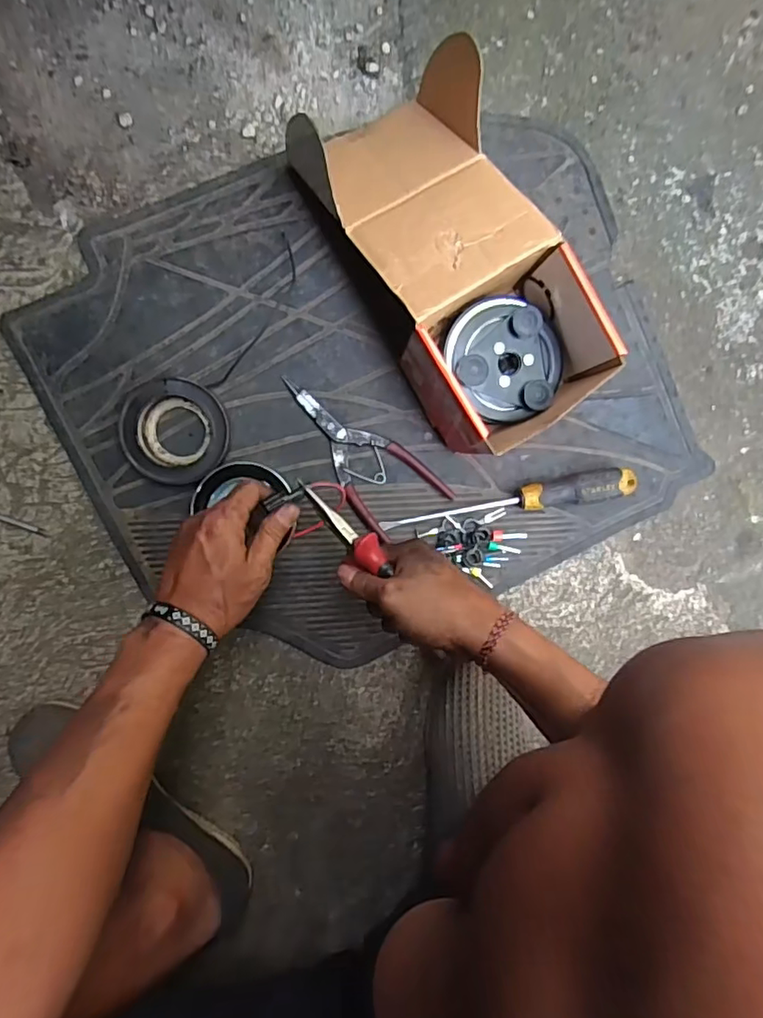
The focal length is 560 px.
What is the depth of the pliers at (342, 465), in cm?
53.5
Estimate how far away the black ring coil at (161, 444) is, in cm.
51.5
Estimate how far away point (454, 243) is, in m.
0.427
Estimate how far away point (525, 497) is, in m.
0.532
